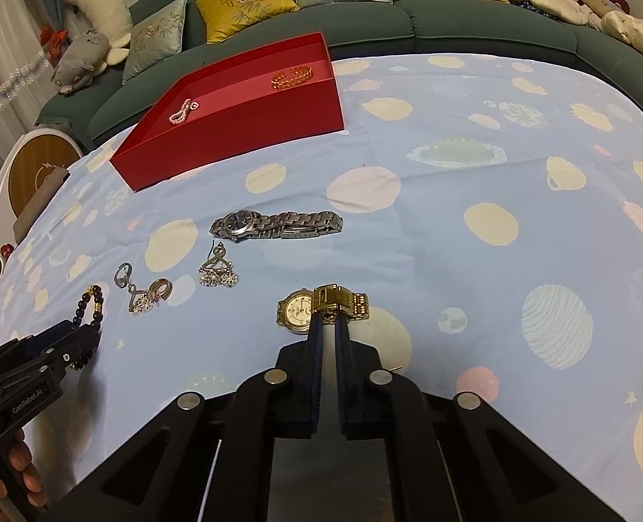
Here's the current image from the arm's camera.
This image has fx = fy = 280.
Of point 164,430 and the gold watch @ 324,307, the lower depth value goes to point 164,430.
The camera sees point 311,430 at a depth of 3 inches.
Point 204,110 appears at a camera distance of 13 inches.
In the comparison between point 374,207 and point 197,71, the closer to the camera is point 374,207.
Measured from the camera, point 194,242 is 8 inches away.
